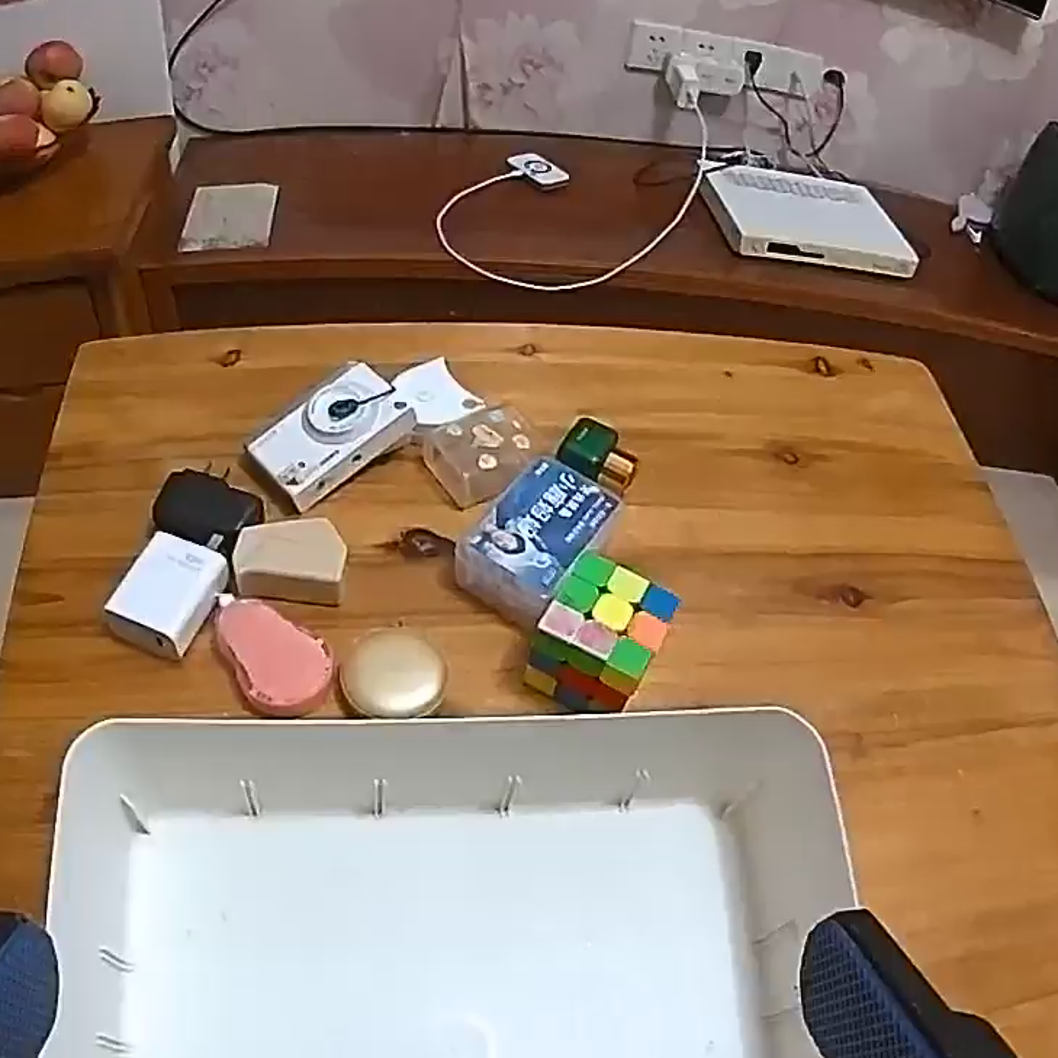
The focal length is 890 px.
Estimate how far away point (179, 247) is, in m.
1.093
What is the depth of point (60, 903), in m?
0.305
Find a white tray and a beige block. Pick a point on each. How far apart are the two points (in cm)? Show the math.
White tray: pixel (430, 1047), depth ≈ 35.7 cm
Beige block: pixel (292, 562), depth ≈ 45.2 cm
Gap in the image plane ≈ 22.7 cm
Depth gap = 45.2 - 35.7 = 9.5 cm
Total distance = sqrt(gap in the image plane^2 + depth gap^2) = sqrt(22.7^2 + 9.5^2) = 24.6 cm
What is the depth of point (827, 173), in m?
1.303
